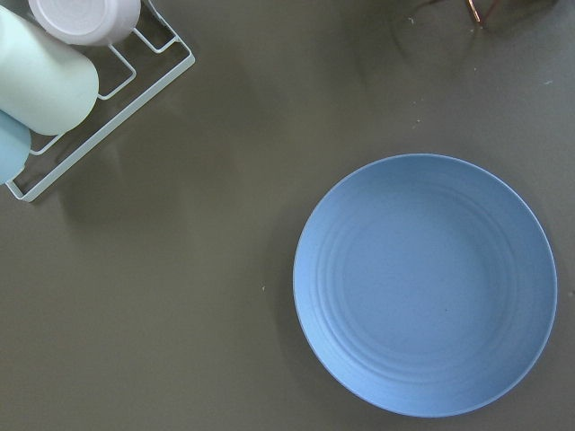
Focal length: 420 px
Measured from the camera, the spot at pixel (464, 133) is 40.6 centimeters away.
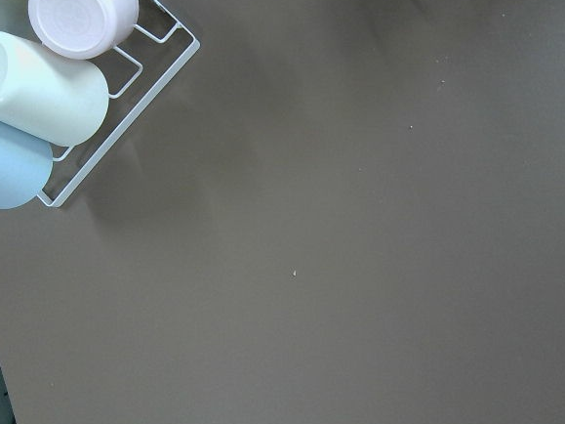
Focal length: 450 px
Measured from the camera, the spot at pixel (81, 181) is 46.8 centimeters away.
